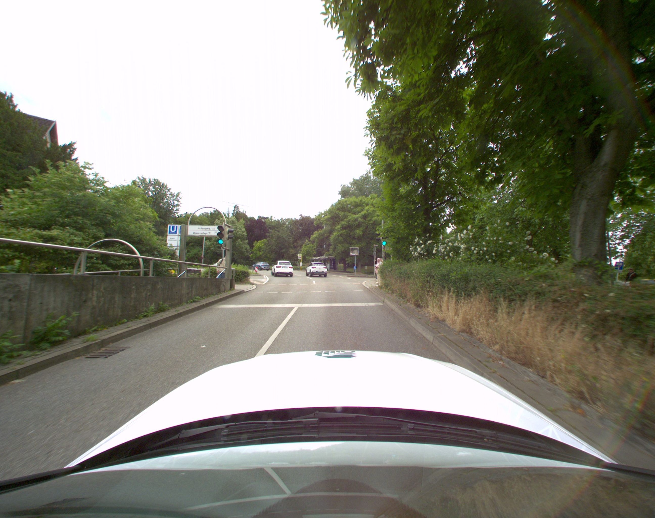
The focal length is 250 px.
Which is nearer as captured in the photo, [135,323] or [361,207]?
[135,323]

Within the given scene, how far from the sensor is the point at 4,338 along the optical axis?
3.47 meters

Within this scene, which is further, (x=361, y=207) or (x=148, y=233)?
(x=361, y=207)

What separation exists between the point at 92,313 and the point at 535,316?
7.39 m

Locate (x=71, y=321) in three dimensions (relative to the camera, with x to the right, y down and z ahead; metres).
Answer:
(-4.53, 1.09, 4.27)

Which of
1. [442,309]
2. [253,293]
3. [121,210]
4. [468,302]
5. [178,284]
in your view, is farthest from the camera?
[253,293]

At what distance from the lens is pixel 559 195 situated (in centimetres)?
417

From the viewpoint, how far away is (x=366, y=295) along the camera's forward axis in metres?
10.3

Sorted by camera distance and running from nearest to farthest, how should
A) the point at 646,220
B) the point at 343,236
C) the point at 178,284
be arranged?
1. the point at 178,284
2. the point at 646,220
3. the point at 343,236

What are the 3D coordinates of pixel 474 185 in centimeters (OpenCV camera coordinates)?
(380, -189, 656)

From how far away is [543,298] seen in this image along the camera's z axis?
311 centimetres

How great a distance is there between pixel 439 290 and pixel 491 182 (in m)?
3.21

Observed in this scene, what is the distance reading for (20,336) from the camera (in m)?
3.49

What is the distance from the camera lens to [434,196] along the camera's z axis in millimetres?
9330

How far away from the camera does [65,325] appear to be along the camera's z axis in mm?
4279

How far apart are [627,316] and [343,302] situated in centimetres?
716

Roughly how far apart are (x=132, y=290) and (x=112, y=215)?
14.9 ft

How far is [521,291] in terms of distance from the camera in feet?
11.5

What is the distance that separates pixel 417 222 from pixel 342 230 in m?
24.3

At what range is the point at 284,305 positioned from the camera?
27.1 feet

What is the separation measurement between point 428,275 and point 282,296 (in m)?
6.14

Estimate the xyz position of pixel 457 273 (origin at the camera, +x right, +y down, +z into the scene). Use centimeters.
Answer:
(255, 32, 500)

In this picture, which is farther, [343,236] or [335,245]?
[335,245]
